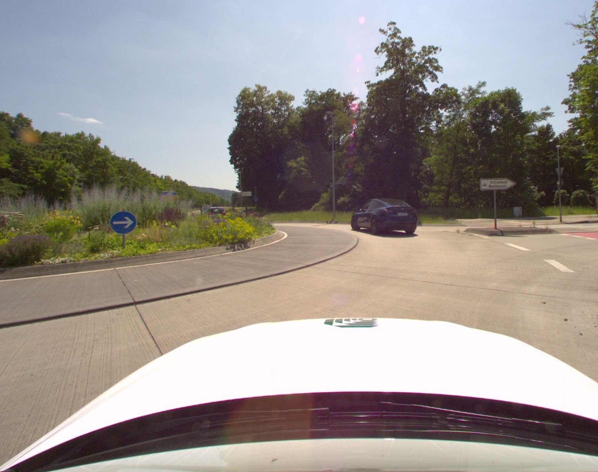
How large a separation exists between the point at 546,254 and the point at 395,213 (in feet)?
19.0

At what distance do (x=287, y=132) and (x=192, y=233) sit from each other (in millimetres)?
50817

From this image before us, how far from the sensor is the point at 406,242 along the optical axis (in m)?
11.1

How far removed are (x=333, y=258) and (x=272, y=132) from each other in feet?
160

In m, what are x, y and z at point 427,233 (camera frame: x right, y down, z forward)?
(5.72, -0.07, 13.70)

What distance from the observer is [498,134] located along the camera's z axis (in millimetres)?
27392

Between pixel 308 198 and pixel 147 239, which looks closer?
pixel 147 239

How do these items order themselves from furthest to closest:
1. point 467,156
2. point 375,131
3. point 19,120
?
point 19,120 → point 375,131 → point 467,156

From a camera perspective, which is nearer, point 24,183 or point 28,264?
point 28,264

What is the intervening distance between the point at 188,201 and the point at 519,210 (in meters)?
25.3

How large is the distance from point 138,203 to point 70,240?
3.16m

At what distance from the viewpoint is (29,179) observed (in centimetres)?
5011

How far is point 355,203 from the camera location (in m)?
35.9

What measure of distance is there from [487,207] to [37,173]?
195ft

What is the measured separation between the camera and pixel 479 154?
27.7 metres

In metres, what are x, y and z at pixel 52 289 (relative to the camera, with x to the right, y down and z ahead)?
(-4.04, 0.82, 6.25)

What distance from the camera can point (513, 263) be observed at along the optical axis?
717 centimetres

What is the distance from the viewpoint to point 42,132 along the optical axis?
54.9 meters

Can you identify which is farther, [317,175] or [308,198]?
[317,175]

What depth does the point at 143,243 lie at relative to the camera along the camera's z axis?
9312 millimetres

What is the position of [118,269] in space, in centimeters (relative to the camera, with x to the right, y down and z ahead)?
(-368, 64, 755)

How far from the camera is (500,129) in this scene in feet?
90.7

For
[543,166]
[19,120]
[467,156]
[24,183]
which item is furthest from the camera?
[19,120]
